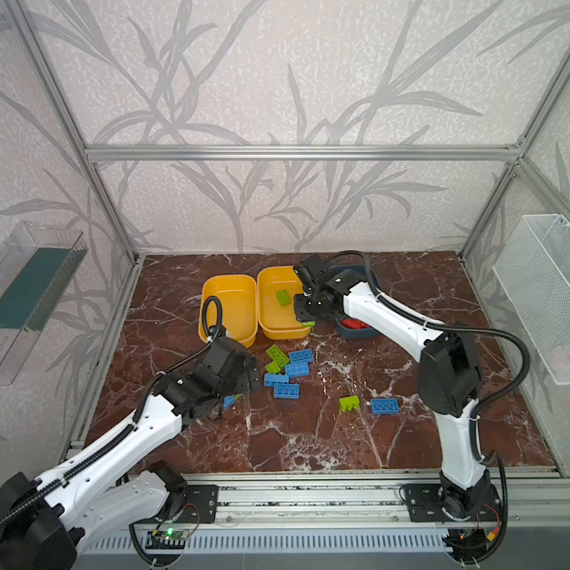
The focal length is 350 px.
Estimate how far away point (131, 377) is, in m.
0.940
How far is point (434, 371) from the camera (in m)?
0.517
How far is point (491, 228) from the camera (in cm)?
113.3
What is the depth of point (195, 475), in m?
0.799
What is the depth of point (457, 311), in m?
1.088
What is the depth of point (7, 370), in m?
0.560
